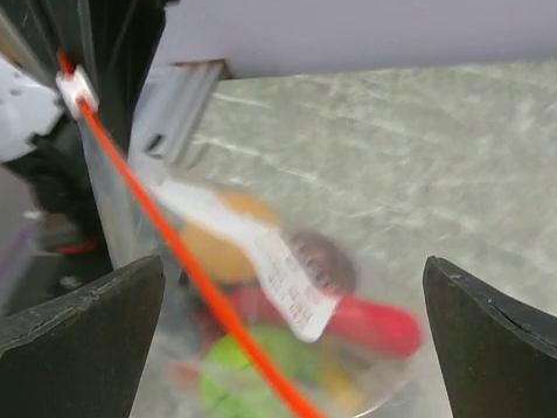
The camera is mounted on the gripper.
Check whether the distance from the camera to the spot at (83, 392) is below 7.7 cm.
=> No.
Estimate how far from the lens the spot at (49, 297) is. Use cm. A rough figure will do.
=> 49 cm.
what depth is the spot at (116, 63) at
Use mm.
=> 198 mm.
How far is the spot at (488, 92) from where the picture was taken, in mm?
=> 519 mm.
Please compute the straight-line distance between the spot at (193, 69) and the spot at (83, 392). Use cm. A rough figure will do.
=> 66 cm.
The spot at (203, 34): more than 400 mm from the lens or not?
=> Yes.
